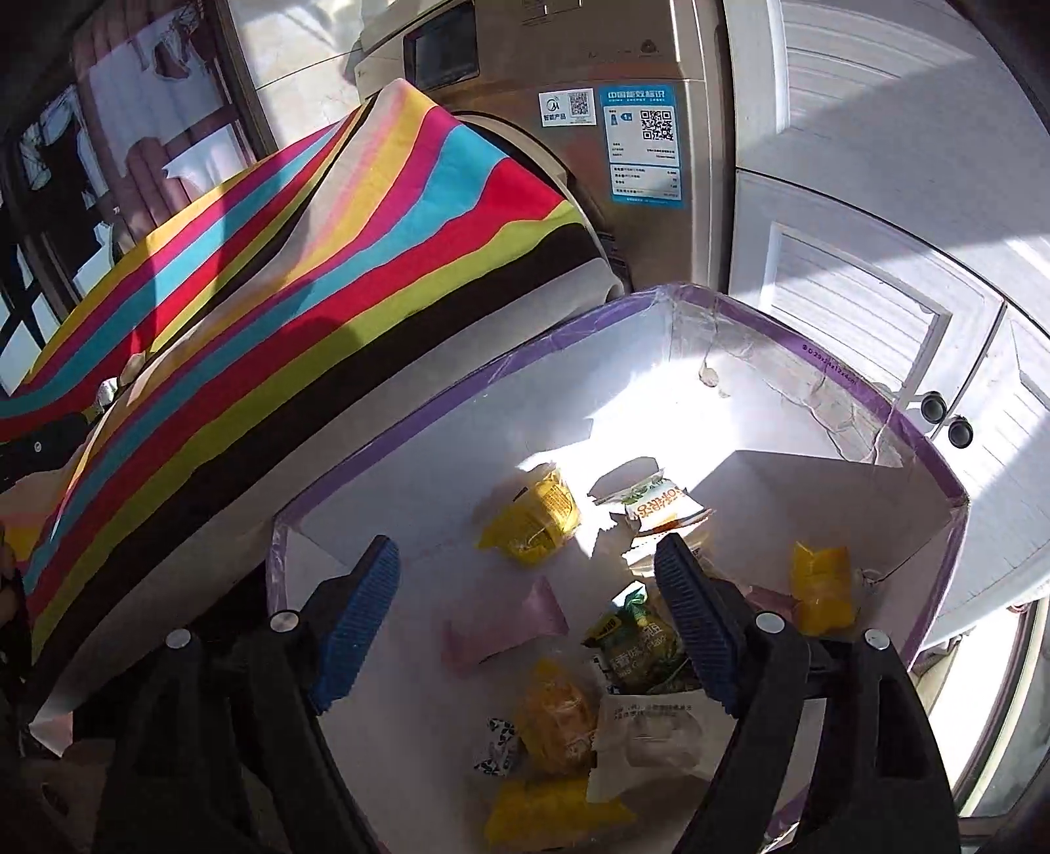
How wide is the yellow packet at (537,523), so I know how far to open the claw? A rough figure will do.
6 cm
Please estimate how far the yellow packet at (537,523) lies from the green packet at (640,644). A rough figure will do.
10 cm
